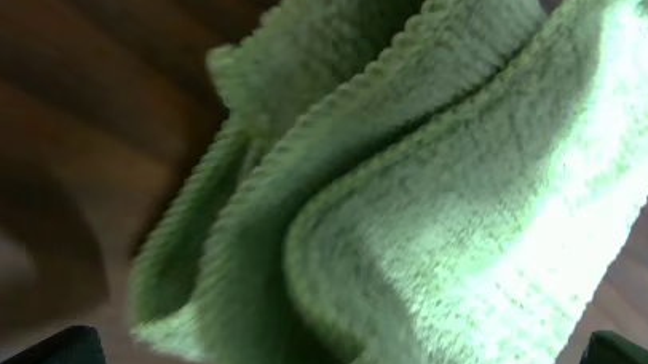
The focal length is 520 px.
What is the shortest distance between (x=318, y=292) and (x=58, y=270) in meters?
0.053

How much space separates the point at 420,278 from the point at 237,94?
0.056 meters

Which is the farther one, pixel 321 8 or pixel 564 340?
pixel 564 340

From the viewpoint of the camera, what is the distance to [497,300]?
0.460 feet

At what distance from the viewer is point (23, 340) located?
0.336 feet

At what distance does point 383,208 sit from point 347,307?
0.063 ft

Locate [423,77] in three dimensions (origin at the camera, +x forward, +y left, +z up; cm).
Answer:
(8.4, -1.6, 1.7)

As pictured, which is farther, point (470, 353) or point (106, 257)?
point (470, 353)

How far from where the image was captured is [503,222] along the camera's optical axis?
118mm

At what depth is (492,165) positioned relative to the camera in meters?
0.104

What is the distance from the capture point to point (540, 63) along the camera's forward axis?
9.6 cm

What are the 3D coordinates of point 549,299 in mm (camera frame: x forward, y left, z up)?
(158, -69, -36)

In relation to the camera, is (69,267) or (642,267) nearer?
(69,267)

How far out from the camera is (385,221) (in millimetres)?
98

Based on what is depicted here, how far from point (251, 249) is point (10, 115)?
4.8 cm

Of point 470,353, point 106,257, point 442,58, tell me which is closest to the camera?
point 442,58

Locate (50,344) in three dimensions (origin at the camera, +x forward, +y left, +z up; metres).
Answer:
(0.084, 0.044, -0.026)

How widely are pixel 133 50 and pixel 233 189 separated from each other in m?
0.034

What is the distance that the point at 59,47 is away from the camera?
0.091m

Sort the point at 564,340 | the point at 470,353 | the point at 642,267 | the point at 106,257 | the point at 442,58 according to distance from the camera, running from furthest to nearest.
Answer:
the point at 642,267 → the point at 564,340 → the point at 470,353 → the point at 106,257 → the point at 442,58

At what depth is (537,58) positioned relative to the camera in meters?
0.096

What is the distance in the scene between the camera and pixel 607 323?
296 millimetres
